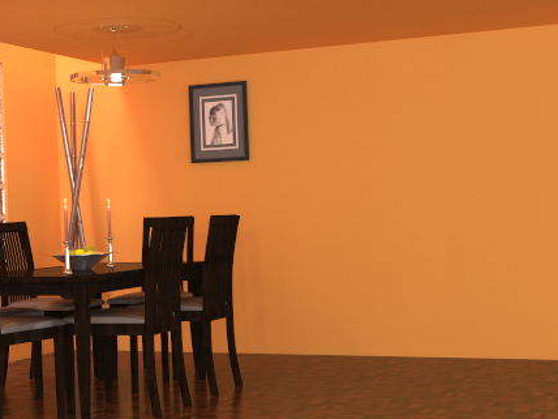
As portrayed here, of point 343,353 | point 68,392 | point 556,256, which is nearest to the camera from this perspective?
point 68,392

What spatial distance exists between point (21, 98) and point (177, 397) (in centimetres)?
243

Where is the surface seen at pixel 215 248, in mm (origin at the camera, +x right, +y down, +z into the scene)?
(-288, 177, 5239)

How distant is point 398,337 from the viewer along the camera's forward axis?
20.9 feet

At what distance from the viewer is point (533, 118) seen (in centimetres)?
610

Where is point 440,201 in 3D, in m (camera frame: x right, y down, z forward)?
(0.85, -0.04, 6.27)

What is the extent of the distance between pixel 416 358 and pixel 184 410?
1.88m

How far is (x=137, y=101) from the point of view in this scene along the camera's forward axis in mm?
6887

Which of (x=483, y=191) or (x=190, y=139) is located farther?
(x=190, y=139)

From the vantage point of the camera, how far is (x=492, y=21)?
19.3ft

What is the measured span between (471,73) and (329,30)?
0.84m

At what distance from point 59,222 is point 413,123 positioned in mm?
2274

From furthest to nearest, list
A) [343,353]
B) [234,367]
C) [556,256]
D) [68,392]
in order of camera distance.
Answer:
[343,353], [556,256], [234,367], [68,392]

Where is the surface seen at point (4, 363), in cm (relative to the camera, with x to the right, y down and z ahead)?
(-133, 75, 552)

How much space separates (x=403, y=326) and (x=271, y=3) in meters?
2.12

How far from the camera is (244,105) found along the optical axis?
261 inches

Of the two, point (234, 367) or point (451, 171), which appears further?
point (451, 171)

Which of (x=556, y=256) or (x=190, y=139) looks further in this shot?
(x=190, y=139)

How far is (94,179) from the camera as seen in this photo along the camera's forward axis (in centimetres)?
699

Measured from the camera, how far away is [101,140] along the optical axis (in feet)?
22.9

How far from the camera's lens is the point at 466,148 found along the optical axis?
6224 mm

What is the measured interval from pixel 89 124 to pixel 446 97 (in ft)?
6.67

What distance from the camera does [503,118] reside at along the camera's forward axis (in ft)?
20.2
